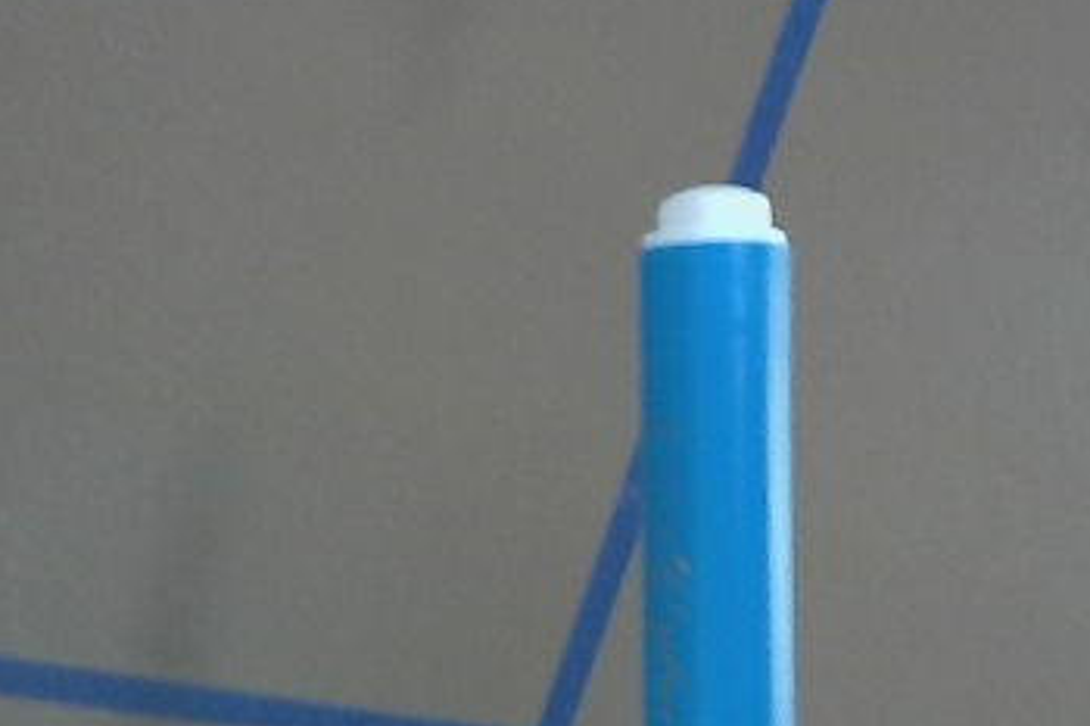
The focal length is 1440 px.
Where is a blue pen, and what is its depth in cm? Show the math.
Position in the image: (711, 260)
Endpoints: (647, 621), (790, 619)
Span in pixels = sqrt((790 - 647)^2 + (621 - 619)^2) = 143 px
True span: about 1.3 cm
Depth = focal length * true span / span in pixels = 1440 * 1.3 / 143 = 13.1 cm
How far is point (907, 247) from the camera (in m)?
0.41
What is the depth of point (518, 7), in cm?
35.8
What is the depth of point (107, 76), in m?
0.33
